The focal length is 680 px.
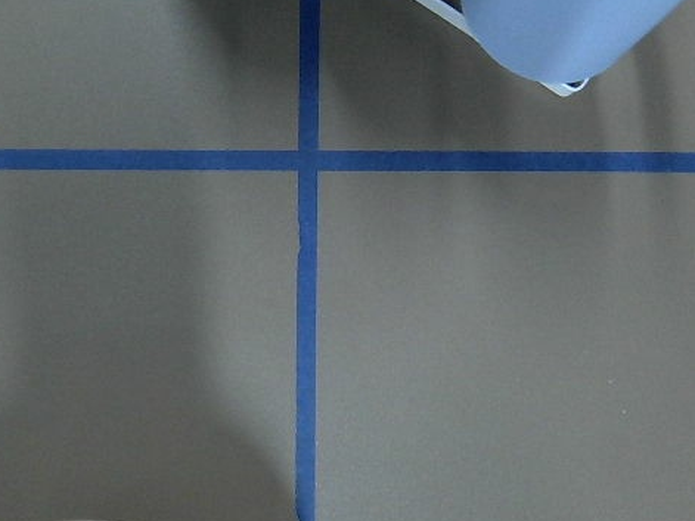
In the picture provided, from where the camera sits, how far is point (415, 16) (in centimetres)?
34.5

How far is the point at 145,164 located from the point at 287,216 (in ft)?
0.249

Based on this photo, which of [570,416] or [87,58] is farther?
[570,416]

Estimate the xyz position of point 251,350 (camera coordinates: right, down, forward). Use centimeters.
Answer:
(-4.9, 4.6, 34.8)

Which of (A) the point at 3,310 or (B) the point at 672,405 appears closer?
(A) the point at 3,310

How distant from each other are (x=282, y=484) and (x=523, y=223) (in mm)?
183

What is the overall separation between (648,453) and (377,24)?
262mm

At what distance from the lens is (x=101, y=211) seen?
34.0cm

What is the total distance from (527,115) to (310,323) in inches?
5.99

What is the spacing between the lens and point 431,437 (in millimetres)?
356

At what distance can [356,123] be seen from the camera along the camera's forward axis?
1.134 feet

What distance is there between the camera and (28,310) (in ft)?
1.116

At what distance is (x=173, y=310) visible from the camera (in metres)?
0.345

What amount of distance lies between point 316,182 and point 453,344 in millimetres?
109

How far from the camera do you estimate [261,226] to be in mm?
345

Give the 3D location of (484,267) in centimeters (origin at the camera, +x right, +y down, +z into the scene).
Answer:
(7.0, 0.4, 35.3)

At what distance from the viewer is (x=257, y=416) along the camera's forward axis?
1.147ft

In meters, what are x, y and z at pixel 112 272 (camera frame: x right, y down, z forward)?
(-0.119, 0.006, 0.342)

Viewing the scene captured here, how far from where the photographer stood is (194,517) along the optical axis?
1.148 feet

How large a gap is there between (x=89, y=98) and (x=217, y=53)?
0.068 m
